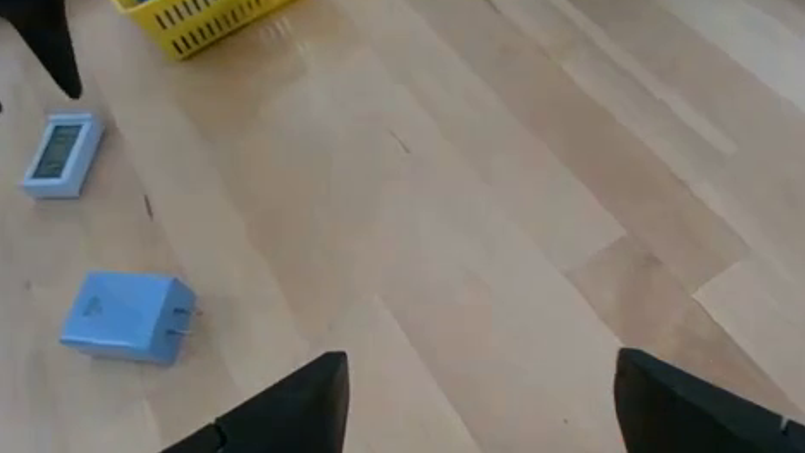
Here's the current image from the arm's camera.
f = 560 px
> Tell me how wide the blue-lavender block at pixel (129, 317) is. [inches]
2.4 inches
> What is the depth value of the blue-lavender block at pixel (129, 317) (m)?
0.304 metres
